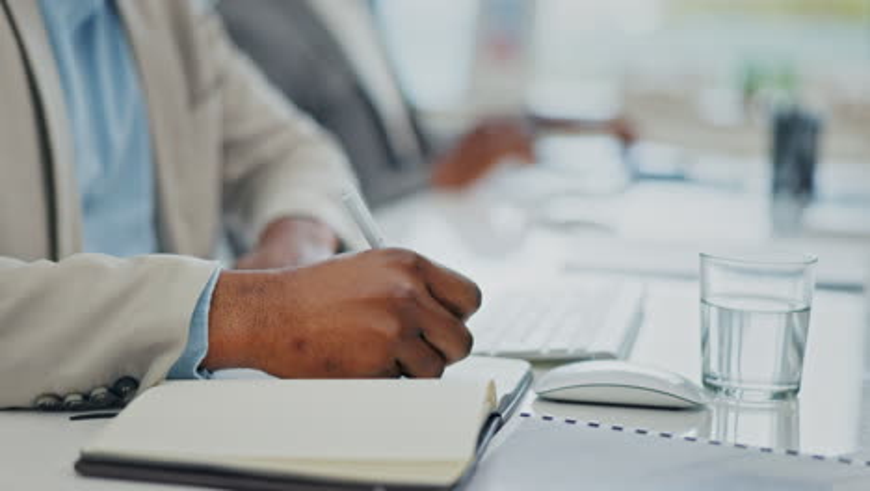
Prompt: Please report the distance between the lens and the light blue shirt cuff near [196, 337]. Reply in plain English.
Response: The distance between the lens and the light blue shirt cuff near [196, 337] is 104.9 centimeters.

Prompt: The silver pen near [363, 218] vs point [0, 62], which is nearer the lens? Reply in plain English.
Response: Looking at the silver pen near [363, 218] and point [0, 62], what sits nearer the lens is the silver pen near [363, 218].

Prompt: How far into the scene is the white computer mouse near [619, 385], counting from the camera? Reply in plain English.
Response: The white computer mouse near [619, 385] lies at roughly 108.6 centimeters from the camera.

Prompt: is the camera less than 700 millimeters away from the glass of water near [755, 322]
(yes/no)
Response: No.

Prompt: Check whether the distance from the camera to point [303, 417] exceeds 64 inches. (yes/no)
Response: No.

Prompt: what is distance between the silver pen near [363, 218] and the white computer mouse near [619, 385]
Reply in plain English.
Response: The vector from the silver pen near [363, 218] to the white computer mouse near [619, 385] has a length of 19.2 centimeters.

